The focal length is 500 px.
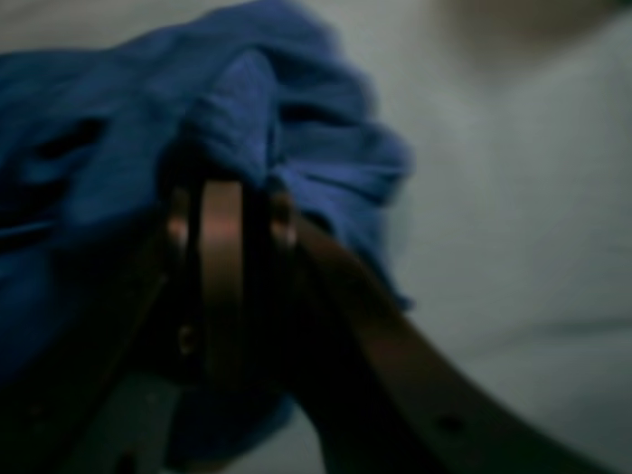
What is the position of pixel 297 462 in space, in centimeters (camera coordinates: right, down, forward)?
(-0.9, 9.6, 21.2)

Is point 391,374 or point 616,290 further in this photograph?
point 616,290

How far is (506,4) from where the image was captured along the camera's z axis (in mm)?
275

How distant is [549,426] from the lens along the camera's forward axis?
0.222 metres

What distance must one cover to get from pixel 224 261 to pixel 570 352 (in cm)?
19.1

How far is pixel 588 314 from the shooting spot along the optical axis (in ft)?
0.767

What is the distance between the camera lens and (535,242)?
0.791ft

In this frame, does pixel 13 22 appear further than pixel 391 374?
Yes

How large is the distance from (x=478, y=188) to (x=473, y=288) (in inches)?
1.88

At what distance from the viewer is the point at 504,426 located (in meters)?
0.059

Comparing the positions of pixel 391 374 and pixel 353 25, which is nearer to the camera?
pixel 391 374

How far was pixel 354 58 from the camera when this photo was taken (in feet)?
0.862

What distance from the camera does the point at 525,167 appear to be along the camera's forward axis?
250 mm

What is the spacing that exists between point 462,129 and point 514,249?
0.062m

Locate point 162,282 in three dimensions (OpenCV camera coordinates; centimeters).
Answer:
(-2.6, 0.8, 8.0)

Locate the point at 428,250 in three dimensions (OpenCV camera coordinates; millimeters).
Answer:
(50, 6, 240)

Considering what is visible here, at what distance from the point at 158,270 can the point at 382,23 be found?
230mm

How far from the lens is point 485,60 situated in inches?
10.46

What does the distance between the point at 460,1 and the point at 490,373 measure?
0.189m

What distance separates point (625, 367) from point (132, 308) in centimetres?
22.5

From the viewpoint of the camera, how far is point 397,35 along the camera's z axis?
0.878 ft
